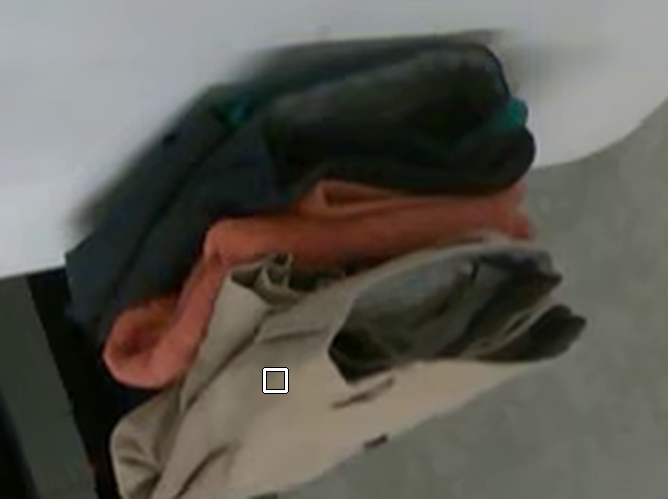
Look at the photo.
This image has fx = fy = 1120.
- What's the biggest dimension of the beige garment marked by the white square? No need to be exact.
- roughly 278 mm
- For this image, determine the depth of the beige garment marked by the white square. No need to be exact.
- roughly 528 mm
